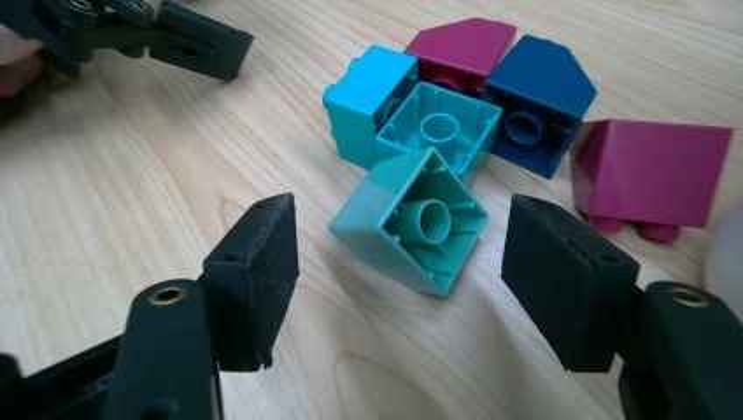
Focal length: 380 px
estimated depth of the dark blue brick at pixel <537, 97> (centimetres) = 11.7
real distance the cyan brick at pixel <368, 97> to the teal sloped brick at pixel <409, 217> (centimetres) = 4.4
the cyan brick at pixel <368, 97> range from camera (centimetres) = 12.5
the dark blue brick at pixel <537, 97> aperture needed (centimetres) = 3.1
